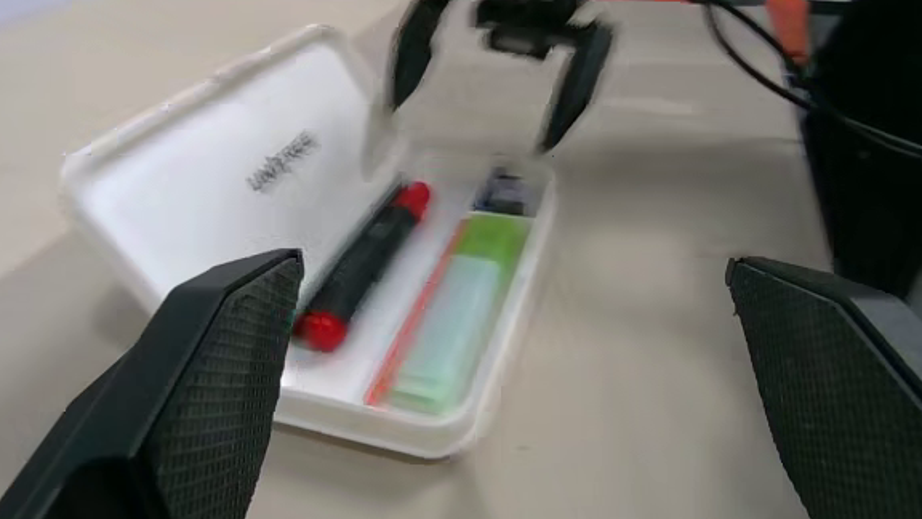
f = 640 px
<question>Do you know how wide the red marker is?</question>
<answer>I'd say 20 mm.</answer>
